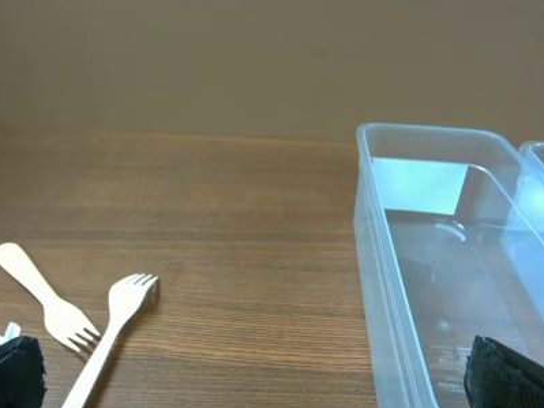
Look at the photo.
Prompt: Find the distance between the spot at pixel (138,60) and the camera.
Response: 56.7 centimeters.

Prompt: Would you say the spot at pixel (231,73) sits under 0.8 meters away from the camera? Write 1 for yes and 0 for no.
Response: 1

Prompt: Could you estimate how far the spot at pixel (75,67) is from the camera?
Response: 57.4 centimeters.

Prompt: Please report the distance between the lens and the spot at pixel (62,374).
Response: 28.2 centimeters.

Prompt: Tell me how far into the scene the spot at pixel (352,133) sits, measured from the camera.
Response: 60.8 centimeters.

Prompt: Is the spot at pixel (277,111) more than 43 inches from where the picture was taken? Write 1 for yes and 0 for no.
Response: 0

